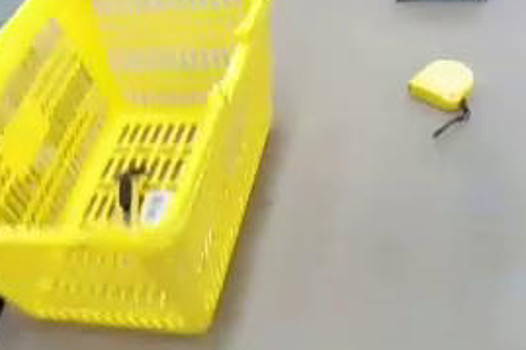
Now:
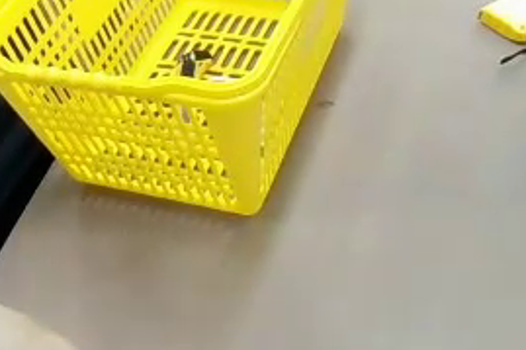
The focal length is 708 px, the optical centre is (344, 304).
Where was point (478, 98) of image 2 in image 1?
[415, 175]
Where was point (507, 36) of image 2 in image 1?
[438, 106]
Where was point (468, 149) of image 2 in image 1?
[410, 232]
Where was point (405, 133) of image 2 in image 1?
[346, 224]
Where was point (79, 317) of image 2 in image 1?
out of view
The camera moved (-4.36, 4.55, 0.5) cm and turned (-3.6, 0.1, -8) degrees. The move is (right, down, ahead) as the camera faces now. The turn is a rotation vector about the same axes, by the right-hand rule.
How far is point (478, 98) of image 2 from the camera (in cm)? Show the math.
Match in image 1: (415, 175)
Lens distortion: too large to triangulate
Depth by eye ≈ 67.5 cm
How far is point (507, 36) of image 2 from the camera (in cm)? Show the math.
Match in image 1: (438, 106)
Lens distortion: too large to triangulate
Depth by eye ≈ 71.5 cm
